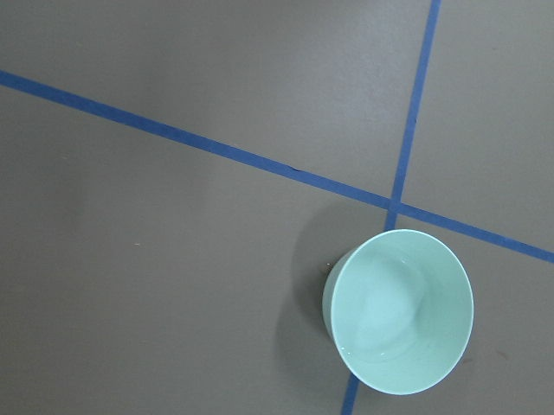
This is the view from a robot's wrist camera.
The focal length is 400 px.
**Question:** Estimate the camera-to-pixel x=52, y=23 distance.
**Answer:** 29.3 cm, roughly.

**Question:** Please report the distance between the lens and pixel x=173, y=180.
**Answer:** Its depth is about 30.5 cm.

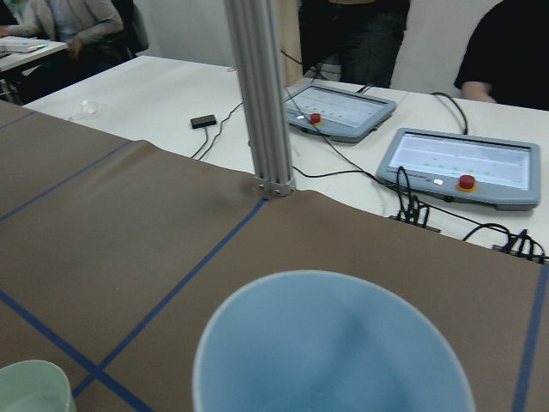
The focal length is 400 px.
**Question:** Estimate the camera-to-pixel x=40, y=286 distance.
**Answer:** 56.4 cm, roughly.

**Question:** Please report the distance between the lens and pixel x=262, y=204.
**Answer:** Its depth is about 65.7 cm.

